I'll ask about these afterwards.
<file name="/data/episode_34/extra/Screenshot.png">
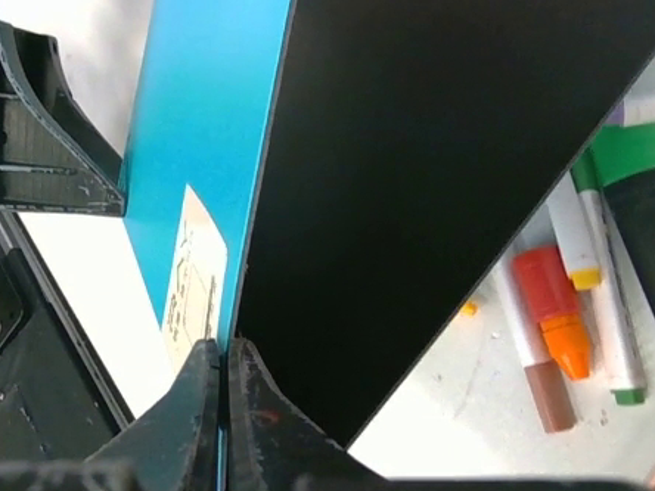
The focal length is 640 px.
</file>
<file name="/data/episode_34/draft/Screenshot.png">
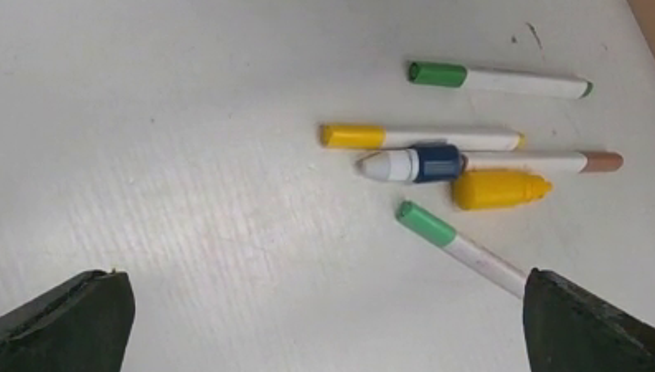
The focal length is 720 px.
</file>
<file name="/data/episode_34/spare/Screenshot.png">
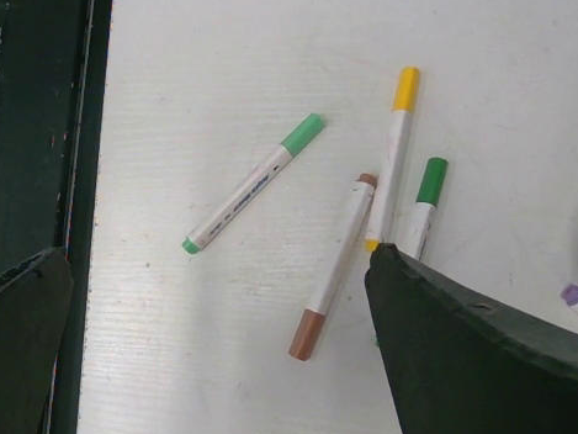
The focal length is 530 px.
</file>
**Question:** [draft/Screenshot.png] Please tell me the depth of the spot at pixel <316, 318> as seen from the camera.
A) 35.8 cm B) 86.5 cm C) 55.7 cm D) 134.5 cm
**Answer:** A) 35.8 cm

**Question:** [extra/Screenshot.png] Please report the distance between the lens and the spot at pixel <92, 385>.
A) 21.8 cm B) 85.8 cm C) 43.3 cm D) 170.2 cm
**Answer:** C) 43.3 cm

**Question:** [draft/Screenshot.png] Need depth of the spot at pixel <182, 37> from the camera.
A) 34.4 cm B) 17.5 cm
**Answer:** A) 34.4 cm

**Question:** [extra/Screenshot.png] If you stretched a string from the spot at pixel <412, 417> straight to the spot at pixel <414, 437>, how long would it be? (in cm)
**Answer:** 0.9 cm

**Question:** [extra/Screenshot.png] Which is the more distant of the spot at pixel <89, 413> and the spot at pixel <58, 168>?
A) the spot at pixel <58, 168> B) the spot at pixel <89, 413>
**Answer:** B) the spot at pixel <89, 413>

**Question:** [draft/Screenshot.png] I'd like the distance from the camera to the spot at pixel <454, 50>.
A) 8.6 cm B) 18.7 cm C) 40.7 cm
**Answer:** C) 40.7 cm

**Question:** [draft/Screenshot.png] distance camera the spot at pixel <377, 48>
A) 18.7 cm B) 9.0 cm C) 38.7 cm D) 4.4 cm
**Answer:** C) 38.7 cm

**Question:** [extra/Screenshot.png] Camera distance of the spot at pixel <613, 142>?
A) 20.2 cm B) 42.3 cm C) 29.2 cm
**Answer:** C) 29.2 cm

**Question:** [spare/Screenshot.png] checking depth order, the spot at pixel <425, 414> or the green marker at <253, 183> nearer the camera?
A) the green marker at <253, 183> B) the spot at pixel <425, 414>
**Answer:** B) the spot at pixel <425, 414>

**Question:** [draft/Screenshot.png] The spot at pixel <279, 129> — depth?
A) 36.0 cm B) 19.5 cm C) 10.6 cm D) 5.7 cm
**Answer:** A) 36.0 cm

